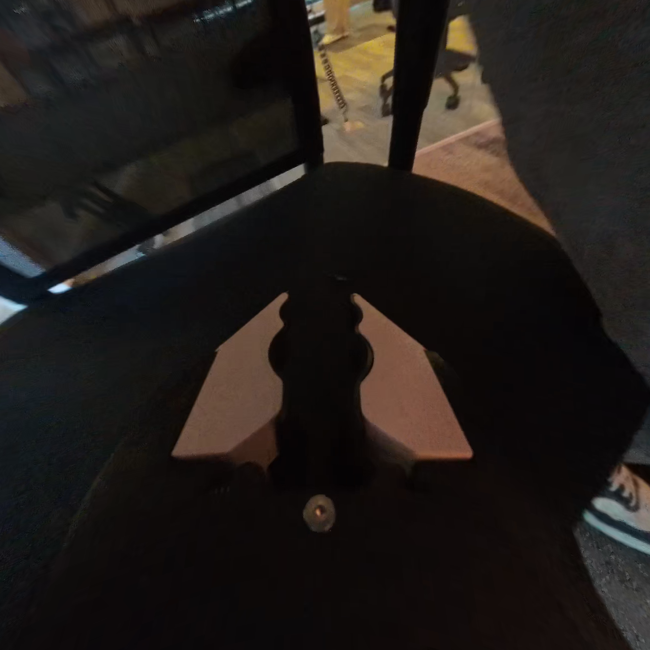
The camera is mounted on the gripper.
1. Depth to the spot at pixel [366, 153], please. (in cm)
Approximately 136.6 cm.
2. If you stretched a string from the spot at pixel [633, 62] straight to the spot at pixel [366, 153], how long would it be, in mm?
I get 1495 mm.
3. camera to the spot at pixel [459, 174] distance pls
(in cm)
The depth is 109.2 cm.
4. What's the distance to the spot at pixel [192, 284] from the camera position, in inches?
12.2 in.
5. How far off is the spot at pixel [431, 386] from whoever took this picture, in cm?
Close to 8.0 cm.
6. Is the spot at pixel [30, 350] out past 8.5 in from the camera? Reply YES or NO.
YES
